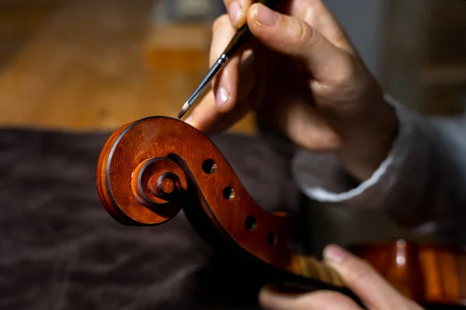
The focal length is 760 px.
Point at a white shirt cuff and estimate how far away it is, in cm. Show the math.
Pixel: (331, 167)
Opposite edges: (301, 189), (410, 142)
Size in pixels = sqrt((410 - 301)**2 + (189 - 142)**2) = 119 px
Actual size ~ 8.0 cm
Distance from the camera = focal length * actual size / size in pixels = 760 * 8.0 / 119 = 51.1 cm
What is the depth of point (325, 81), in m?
0.41
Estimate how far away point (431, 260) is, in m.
0.48
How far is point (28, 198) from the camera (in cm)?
52.5
